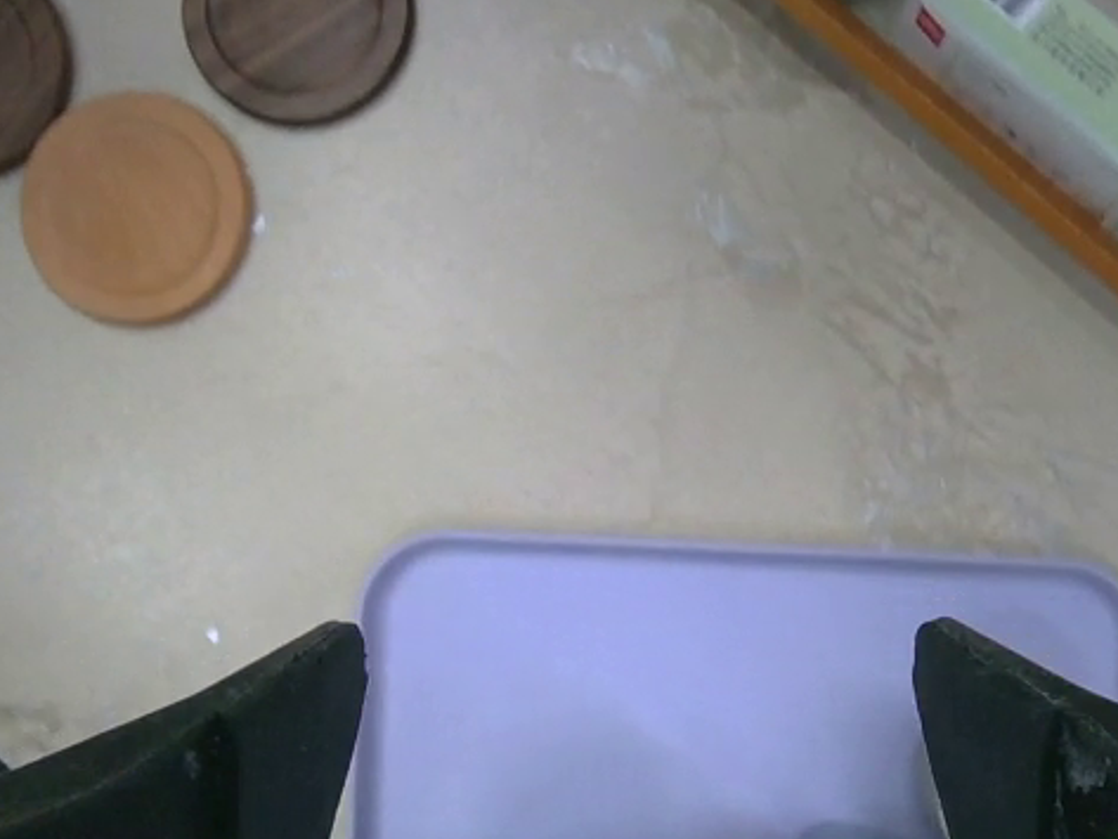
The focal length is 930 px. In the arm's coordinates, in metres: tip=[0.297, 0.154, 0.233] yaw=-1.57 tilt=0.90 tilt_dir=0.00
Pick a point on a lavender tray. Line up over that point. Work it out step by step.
Lavender tray: pixel (679, 712)
Spot straight below the gripper: (641, 583)
Error right in the picture ≈ 0.015 m
Error up in the picture ≈ -0.051 m
Picture right, in the arm's axes = (cos(yaw), sin(yaw)) = (cos(-1.57), sin(-1.57)) = (0.001, -1.000)
Picture up, in the arm's axes = (-sin(yaw), cos(yaw)) = (1.000, 0.001)
Move = error right · picture right + error up · picture up = 0.015 · (0.001, -1.000) + (-0.051) · (1.000, 0.001) = (-0.051, -0.015) m
Target = tip + move = (0.297, 0.154) + (-0.051, -0.015) = (0.246, 0.139) m
Length of the move = √((-0.051)² + (-0.015)²) = 0.053 m
Lined up before moving (within 0.02 m)? 0.053 ≥ 0.02, so no
